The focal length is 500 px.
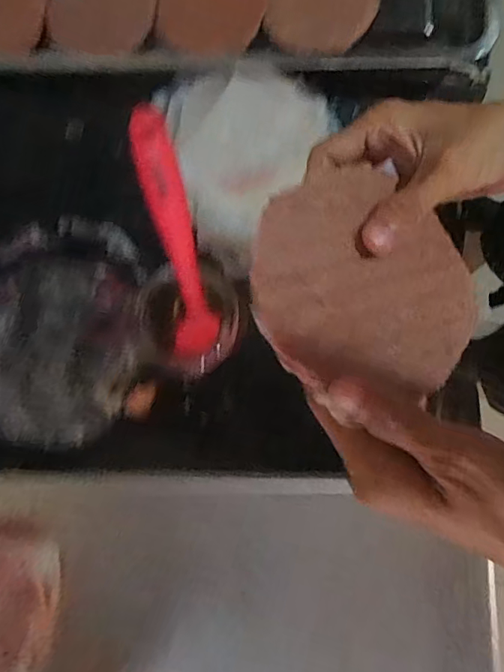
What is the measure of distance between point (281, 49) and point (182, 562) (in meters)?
0.46

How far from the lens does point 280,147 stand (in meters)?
0.46

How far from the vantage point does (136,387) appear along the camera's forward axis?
1.599 ft

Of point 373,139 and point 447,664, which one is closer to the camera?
point 373,139

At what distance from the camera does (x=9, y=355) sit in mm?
504

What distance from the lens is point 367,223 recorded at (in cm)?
22.9

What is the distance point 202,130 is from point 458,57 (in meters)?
0.24

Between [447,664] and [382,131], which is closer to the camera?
[382,131]

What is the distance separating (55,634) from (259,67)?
0.50 meters

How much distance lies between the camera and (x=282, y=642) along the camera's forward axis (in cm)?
50.3

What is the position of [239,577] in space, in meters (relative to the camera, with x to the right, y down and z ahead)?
(0.001, 0.192, 0.499)

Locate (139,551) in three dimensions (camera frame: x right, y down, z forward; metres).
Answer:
(-0.081, 0.164, 0.498)

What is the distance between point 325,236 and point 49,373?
34.4 cm

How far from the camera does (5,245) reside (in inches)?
19.87

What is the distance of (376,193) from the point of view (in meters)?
0.24

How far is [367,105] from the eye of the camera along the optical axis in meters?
0.44

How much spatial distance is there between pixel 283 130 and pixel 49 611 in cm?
44.9

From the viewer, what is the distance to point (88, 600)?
50.5 cm

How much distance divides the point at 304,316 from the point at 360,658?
393 millimetres

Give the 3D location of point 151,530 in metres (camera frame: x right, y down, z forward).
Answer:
(-0.072, 0.148, 0.494)
